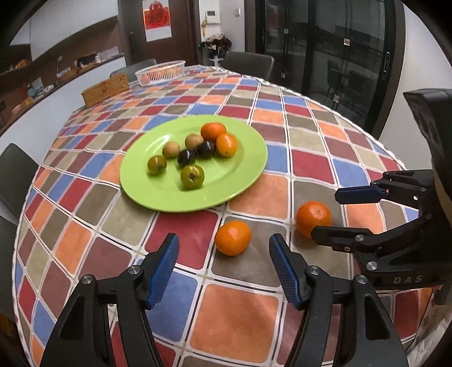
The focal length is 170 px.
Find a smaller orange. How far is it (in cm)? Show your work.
Location: (232, 238)
Edges: (224, 254), (241, 220)
Size in the image = √((241 - 224)² + (254 - 220)²) = 38 px
Physical size ≈ 3.5 cm
Distance = focal length × physical size / size in the image = 170 × 3.5 / 38 = 15.7 cm
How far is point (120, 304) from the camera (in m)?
0.05
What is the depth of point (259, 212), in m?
0.19
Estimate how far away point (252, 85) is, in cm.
52.5
